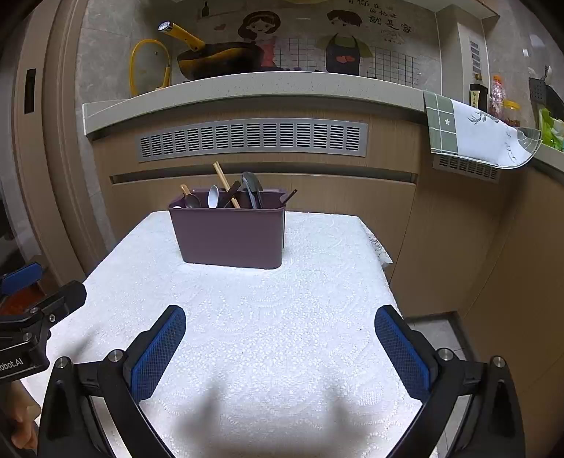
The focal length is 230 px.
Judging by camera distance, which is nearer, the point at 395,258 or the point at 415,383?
the point at 415,383

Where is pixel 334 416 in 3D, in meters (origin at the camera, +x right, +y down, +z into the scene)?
(0.051, 0.177, 0.154)

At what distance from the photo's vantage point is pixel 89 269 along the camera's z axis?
0.558m

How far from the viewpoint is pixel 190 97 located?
0.419 m

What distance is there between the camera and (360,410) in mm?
156

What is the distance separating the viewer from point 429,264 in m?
0.610

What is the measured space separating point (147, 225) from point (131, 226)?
20.3cm

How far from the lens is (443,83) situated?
74.8cm

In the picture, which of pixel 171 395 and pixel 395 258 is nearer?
pixel 171 395

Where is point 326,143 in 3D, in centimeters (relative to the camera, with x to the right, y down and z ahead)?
(10.1, -19.5, 47.9)

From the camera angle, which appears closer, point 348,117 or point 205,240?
point 205,240

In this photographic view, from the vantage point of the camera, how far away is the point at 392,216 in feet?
1.793

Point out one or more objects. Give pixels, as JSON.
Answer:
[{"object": "checked towel", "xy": [476, 132]}]

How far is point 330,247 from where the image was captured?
416mm

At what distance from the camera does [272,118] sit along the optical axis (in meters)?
0.461

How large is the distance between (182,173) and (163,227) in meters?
0.156

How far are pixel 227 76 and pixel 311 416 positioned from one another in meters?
0.579

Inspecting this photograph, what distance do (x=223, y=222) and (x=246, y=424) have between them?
0.869ft
